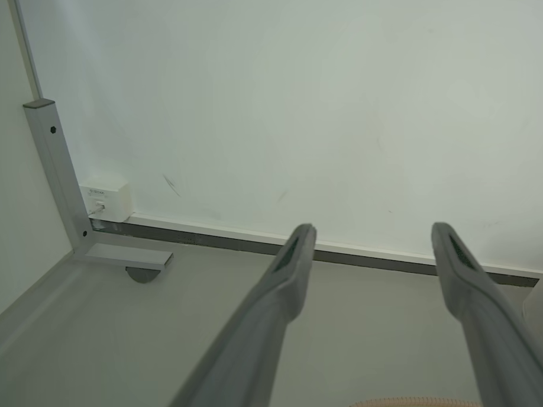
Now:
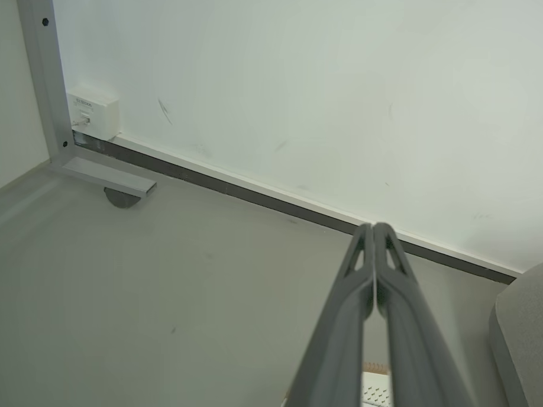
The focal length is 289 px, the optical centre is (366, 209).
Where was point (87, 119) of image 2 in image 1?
[101, 206]
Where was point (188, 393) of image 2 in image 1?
out of view
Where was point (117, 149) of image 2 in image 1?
[133, 228]
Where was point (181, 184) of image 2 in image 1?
[196, 249]
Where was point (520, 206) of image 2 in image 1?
[526, 207]
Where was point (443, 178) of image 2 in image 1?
[443, 195]
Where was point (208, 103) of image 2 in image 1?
[209, 170]
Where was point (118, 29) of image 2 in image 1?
[118, 121]
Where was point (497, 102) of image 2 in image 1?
[478, 114]
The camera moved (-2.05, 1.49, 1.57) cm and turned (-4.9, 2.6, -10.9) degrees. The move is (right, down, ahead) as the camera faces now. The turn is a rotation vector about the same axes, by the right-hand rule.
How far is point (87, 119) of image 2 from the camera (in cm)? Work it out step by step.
Match in image 1: (101, 206)
Lens distortion: too large to triangulate
Estimated depth ~ 60.1 cm
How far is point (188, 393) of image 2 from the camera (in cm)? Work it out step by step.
Match in image 1: out of view, so can't triangulate
Estimated depth ~ 43.3 cm
